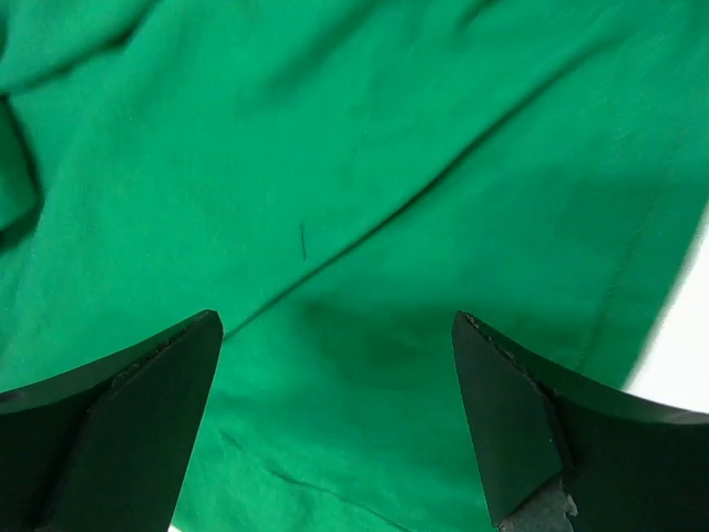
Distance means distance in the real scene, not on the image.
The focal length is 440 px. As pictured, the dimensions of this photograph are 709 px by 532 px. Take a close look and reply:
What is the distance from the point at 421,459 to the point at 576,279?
10.4 cm

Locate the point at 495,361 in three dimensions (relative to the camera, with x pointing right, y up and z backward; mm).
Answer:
(35, -22, -106)

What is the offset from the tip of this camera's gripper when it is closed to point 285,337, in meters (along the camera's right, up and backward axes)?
(-0.026, -0.014, -0.055)

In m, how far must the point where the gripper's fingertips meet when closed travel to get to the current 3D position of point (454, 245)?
0.052

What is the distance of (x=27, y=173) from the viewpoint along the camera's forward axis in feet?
0.763

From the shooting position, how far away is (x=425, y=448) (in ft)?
0.626

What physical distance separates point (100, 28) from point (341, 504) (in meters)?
0.251

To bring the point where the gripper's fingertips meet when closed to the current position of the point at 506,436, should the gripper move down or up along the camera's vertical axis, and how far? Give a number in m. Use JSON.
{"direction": "down", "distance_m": 0.021}

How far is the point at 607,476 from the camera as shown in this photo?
61 millimetres

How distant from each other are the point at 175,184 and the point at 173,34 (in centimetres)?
6.3

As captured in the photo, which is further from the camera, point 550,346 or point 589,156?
point 550,346

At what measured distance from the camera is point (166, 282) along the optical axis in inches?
8.66

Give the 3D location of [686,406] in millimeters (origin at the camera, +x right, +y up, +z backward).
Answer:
(112, -45, -145)

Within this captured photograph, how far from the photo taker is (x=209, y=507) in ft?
0.851

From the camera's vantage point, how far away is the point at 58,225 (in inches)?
8.94

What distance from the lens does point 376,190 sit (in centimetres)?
16.5

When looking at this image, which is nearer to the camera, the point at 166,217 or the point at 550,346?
the point at 550,346

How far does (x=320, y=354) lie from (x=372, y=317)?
0.034 meters

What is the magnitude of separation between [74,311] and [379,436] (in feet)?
0.613

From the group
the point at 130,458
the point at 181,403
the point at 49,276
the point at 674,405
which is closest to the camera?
the point at 130,458

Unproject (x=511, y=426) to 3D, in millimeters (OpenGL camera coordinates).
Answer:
(35, -34, -96)

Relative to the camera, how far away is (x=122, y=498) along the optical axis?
0.087 m

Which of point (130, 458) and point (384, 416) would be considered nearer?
point (130, 458)

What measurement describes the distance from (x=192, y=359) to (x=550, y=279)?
119 mm

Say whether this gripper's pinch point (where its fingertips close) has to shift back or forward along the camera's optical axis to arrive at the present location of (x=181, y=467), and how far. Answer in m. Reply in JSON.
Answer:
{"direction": "back", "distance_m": 0.033}

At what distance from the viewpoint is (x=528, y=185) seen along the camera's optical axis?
0.144m

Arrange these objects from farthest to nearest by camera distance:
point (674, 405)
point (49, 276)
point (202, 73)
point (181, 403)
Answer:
point (49, 276) > point (202, 73) > point (674, 405) > point (181, 403)
